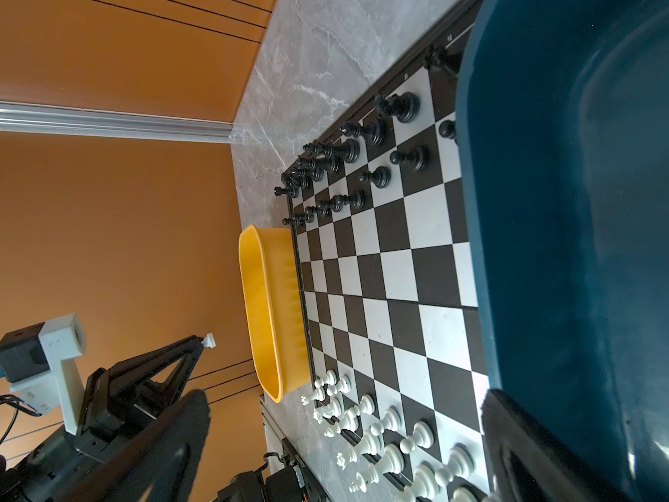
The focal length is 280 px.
Q: How far away does the dark blue tray at (603, 218) sit from the point where this was shot? Answer in centimetres. Don't use digits.
A: Twelve centimetres
Q: How far away does point (70, 264) sit from the point where this was shot? Answer in centimetres. Don't use digits.
A: Sixty-seven centimetres
Q: How far away does point (508, 289) sit from the point where this was shot? Answer in centimetres. Don't use digits.
A: Eleven centimetres
Q: How far away does point (78, 343) sit from the point where this was shot? Answer in centimetres. Don't use digits.
A: Twenty-five centimetres
Q: How far away does point (108, 49) sit from the point where this was shot? Answer in centimetres. Don't use digits.
A: Fifty-two centimetres
Q: How far away does point (284, 143) sit from the point where this was shot? Answer in centimetres. Don't use digits.
A: Forty-four centimetres
Q: Has point (477, 450) got more than 23 centimetres of space between it and the camera? Reply YES or NO.
A: NO
Q: What's the 3D distance the dark blue tray at (603, 218) to point (108, 49)? Answer in centimetres. Don't use digits.
A: Seventy-four centimetres
